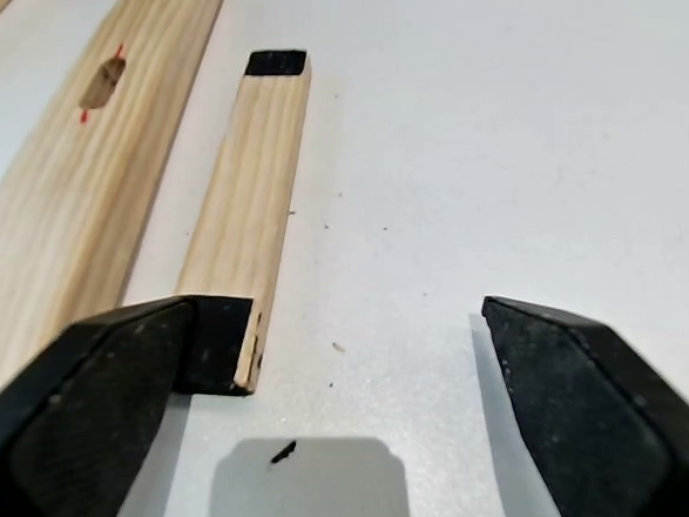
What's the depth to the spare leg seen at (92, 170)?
4.5 in

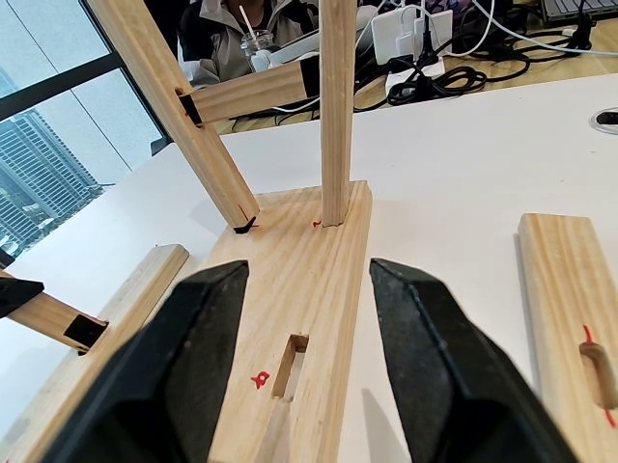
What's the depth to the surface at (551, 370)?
5.3 in

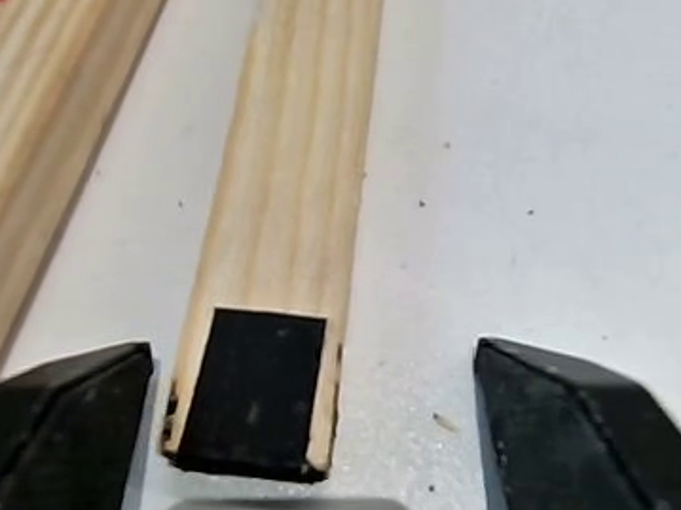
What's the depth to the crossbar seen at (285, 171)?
4.3 in

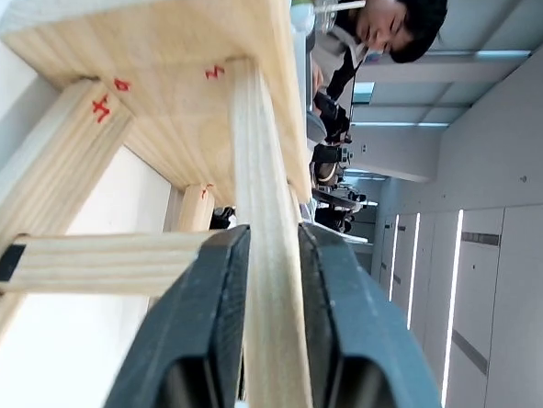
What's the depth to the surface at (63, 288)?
5.5 in

